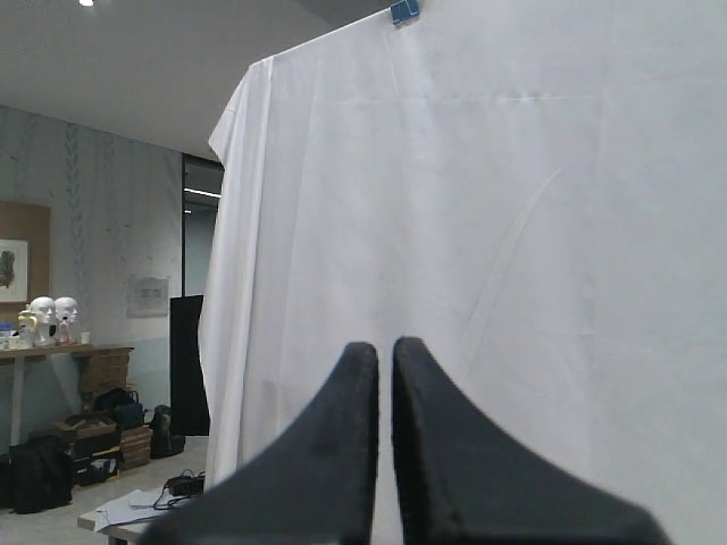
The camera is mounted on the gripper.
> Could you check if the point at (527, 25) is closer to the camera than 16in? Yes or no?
no
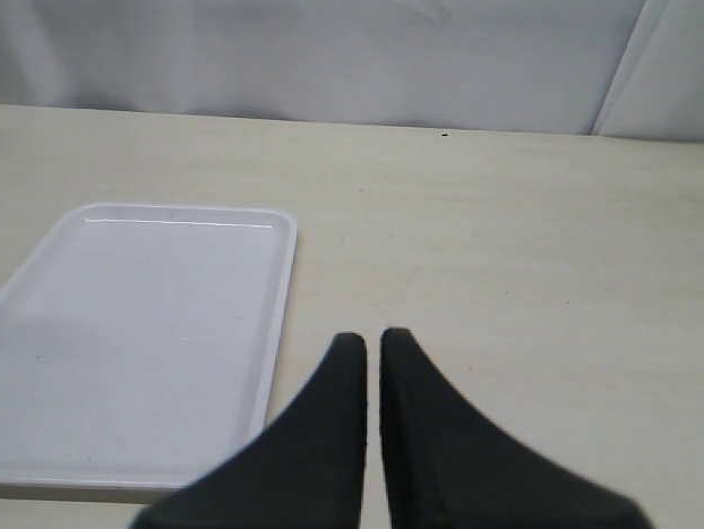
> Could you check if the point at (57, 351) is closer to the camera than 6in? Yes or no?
no
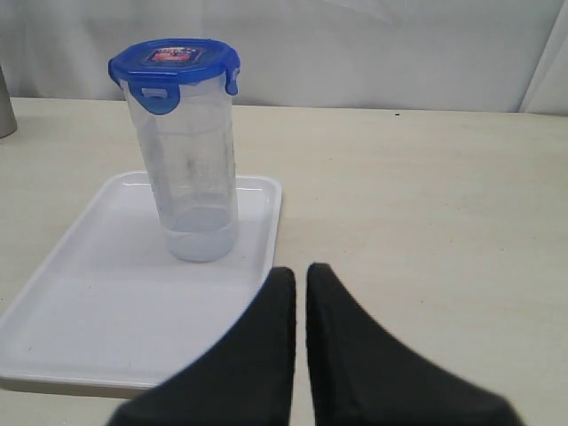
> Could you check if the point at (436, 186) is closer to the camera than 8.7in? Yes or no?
no
